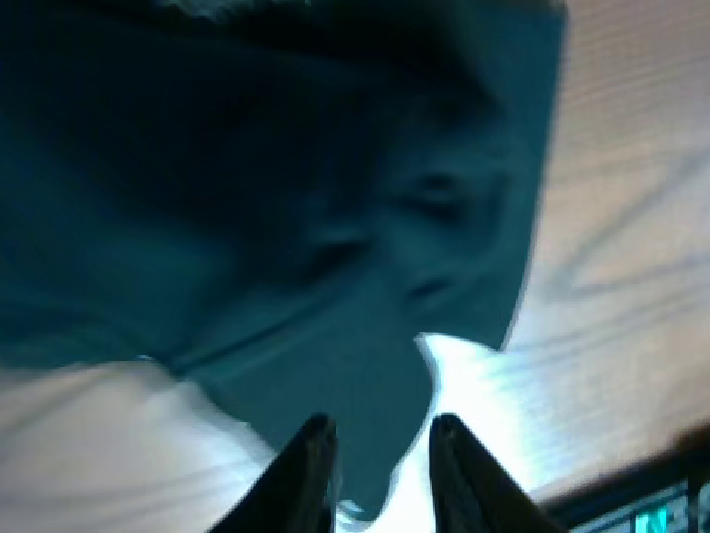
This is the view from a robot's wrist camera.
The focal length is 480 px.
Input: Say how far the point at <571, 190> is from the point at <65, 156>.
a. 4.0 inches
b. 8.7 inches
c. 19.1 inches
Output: b.
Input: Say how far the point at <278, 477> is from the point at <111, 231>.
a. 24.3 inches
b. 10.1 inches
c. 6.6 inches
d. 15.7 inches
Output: c.
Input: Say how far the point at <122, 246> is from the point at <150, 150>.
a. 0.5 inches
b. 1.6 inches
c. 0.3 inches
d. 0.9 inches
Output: b.
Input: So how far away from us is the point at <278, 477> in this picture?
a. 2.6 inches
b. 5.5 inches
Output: a.
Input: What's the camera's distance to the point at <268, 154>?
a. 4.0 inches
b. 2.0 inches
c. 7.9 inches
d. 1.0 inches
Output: c.
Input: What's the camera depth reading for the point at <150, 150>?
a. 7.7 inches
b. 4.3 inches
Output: a.
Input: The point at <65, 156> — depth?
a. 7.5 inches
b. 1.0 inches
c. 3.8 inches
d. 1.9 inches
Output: a.
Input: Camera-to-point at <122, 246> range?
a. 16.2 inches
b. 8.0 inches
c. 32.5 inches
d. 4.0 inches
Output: b.
